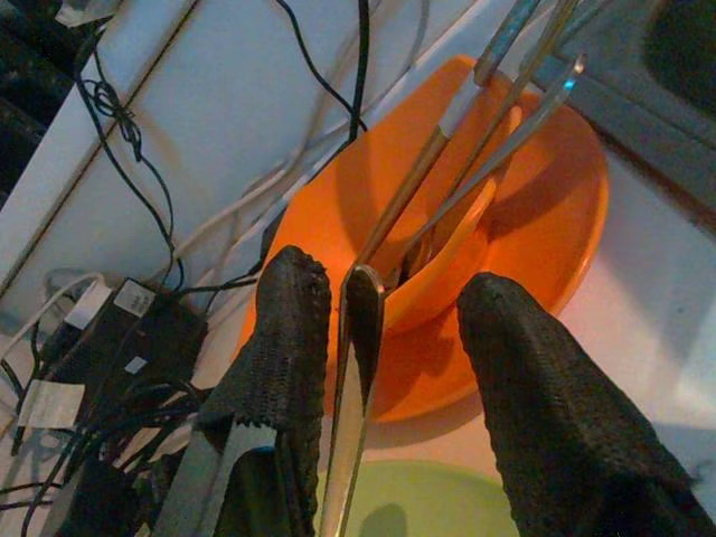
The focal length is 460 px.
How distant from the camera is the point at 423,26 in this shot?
356mm

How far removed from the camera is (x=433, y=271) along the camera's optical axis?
0.476 feet

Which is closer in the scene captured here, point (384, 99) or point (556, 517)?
point (556, 517)

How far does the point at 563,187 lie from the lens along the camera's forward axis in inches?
8.18

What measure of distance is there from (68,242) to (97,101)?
0.20m

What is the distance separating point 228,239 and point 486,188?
0.37 m

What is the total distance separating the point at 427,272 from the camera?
0.478ft

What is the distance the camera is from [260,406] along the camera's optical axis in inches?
2.45

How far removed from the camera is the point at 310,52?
14.02 inches

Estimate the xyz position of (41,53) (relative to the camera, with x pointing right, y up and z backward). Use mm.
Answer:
(-293, 198, -414)

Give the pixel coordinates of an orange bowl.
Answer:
[471, 229]

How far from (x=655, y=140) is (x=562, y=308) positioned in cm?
9.3

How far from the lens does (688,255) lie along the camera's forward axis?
154mm

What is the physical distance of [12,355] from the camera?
0.54 metres

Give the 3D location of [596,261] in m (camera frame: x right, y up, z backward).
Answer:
(0.095, 0.003, -0.180)

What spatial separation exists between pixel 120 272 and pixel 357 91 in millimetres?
345

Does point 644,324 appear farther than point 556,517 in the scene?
Yes

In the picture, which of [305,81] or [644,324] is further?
[305,81]
